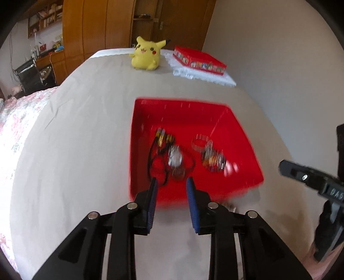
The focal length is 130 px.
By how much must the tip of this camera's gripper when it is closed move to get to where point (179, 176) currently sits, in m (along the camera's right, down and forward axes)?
(0.015, 0.024, 0.121)

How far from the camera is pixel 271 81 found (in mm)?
834

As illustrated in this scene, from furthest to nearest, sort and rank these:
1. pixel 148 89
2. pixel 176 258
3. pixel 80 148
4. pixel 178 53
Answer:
pixel 178 53 > pixel 148 89 > pixel 80 148 > pixel 176 258

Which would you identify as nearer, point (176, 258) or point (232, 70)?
point (176, 258)

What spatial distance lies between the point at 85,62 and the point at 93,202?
78.8 cm

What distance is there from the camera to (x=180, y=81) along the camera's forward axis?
50.5 centimetres

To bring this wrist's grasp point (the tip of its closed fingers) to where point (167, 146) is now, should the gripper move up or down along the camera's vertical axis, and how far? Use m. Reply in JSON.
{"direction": "up", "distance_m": 0.036}

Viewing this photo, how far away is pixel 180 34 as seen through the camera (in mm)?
1787

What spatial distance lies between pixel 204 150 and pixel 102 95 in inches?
13.90

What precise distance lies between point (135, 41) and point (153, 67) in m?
1.725

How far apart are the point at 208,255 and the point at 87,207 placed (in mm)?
236

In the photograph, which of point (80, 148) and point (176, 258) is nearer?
point (176, 258)

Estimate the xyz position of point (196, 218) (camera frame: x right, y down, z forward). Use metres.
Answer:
(0.014, 0.043, 0.070)

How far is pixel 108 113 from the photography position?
323 mm

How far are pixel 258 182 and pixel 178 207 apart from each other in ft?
0.550

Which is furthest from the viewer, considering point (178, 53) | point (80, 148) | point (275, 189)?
point (178, 53)

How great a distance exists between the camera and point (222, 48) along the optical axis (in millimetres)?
1446

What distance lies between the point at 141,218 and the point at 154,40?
2646 millimetres

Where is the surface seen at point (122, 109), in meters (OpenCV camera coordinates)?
(-0.139, -0.105, 0.342)

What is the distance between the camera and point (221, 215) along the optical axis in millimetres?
66

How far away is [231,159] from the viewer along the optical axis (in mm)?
308

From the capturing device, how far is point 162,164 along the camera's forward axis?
269 mm

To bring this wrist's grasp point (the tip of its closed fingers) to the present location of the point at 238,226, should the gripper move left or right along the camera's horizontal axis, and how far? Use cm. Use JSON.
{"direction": "right", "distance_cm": 3.9}

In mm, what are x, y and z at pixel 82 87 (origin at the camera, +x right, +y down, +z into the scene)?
(-344, -228, 382)

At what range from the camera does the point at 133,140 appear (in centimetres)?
23.0

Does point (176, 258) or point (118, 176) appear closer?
point (176, 258)

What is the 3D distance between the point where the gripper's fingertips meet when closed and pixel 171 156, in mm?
132
